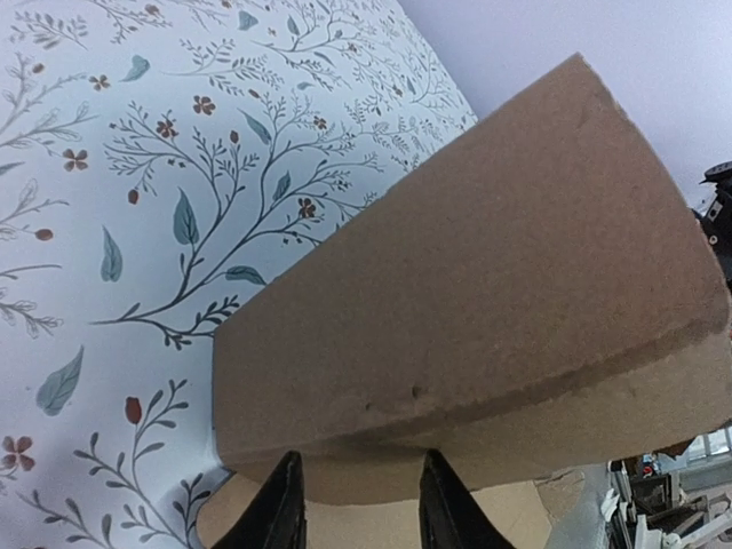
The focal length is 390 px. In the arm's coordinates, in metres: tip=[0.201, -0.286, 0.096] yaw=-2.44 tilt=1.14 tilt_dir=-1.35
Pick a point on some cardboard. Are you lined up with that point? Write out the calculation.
Cardboard: at (519, 315)
Going straight down, the gripper lands at: (246, 463)
Gap right in the image ~ -0.008 m, after correcting for the viewing angle (in raw pixels, the point is right of the landing spot)
Gap up in the image ~ 0.028 m
Image right, in the arm's axes = (cos(yaw), sin(yaw)) = (cos(-2.44), sin(-2.44)) = (-0.764, -0.645)
Image up, in the arm's axes = (-sin(yaw), cos(yaw)) = (0.645, -0.764)
Move = gap right * image right + gap up * image up = -0.008 * (-0.764, -0.645) + 0.028 * (0.645, -0.764) = (0.024, -0.016) m
New position = tip + move = (0.201, -0.286) + (0.024, -0.016) = (0.225, -0.302) m
Length of the move = sqrt(0.024**2 + (-0.016)**2) = 0.029 m
Lined up (within 0.02 m)? 0.029 >= 0.02, so no
